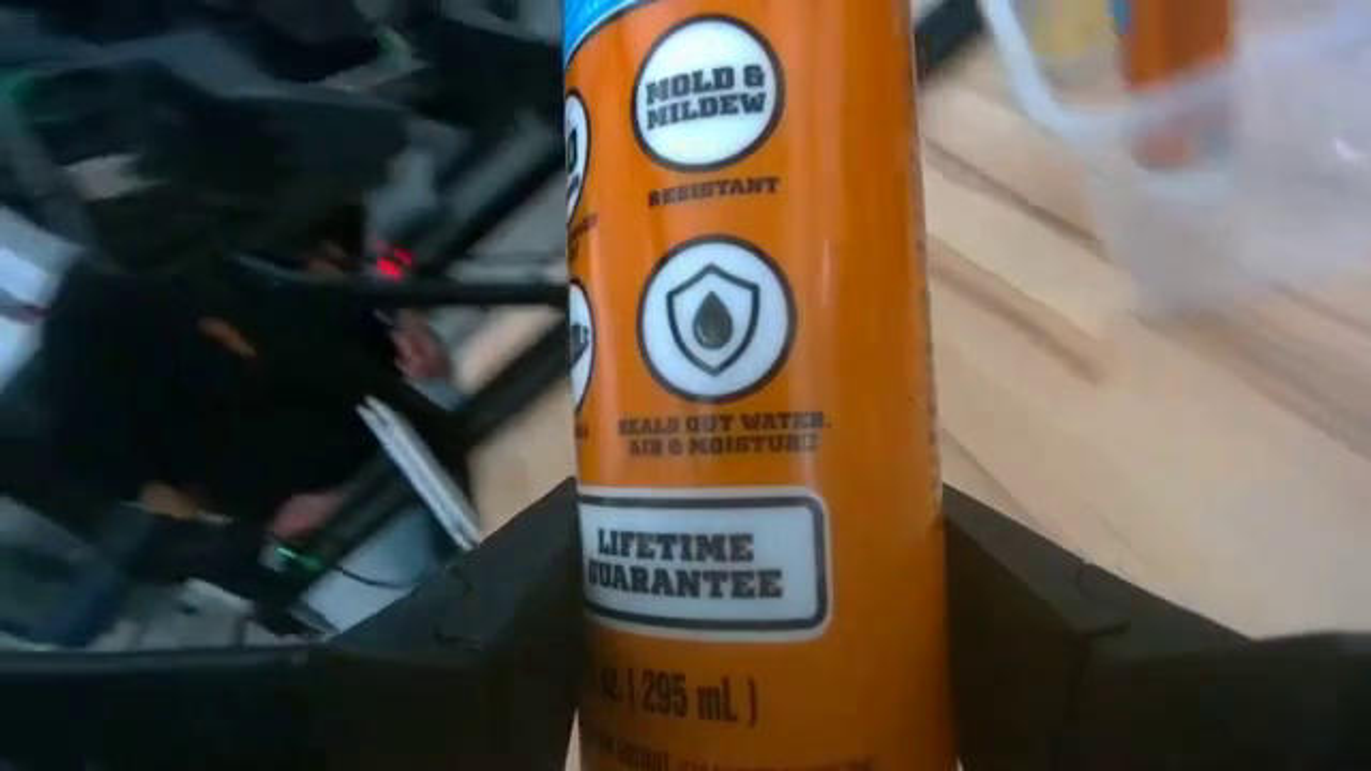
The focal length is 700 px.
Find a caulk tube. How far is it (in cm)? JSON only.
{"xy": [755, 388], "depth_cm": 7.5}
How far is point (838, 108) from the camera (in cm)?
7.8
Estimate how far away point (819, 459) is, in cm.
7.4
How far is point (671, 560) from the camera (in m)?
0.076
